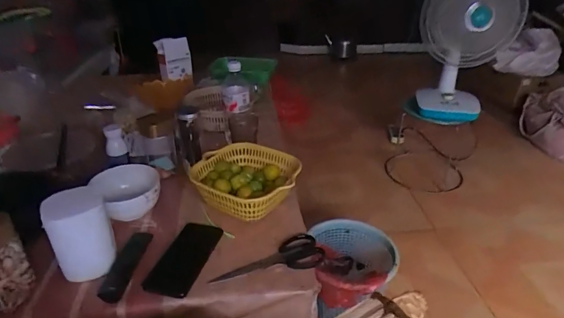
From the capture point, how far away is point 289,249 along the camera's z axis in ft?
2.231

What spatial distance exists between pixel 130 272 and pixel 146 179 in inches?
8.37

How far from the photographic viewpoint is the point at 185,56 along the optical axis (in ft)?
4.351

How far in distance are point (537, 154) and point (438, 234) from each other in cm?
85.0

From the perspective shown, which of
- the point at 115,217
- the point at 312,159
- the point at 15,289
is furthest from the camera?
the point at 312,159

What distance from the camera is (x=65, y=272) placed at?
0.610 metres

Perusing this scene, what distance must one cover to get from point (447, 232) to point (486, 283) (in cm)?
20.9

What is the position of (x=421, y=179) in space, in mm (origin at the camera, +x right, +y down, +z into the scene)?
(595, 87, 1621)

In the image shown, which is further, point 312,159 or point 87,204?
point 312,159

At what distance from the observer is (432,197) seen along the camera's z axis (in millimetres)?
1552

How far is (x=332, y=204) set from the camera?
1584mm

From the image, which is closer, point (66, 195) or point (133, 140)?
point (66, 195)

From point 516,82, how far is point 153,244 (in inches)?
76.00

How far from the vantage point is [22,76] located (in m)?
1.196

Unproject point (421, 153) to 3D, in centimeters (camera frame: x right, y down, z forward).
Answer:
(64.5, -2.6, 175.6)

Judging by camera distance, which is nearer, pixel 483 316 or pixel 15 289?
pixel 15 289

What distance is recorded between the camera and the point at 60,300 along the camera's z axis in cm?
60.2

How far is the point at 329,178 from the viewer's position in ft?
5.358

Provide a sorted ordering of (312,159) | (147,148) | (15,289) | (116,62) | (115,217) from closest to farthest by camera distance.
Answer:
(15,289) < (115,217) < (147,148) < (312,159) < (116,62)

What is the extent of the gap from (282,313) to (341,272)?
0.454 m

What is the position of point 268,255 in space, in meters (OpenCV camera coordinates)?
(-0.023, 0.172, 0.681)

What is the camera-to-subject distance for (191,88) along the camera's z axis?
1.203 metres

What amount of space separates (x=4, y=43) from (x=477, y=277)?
1720mm
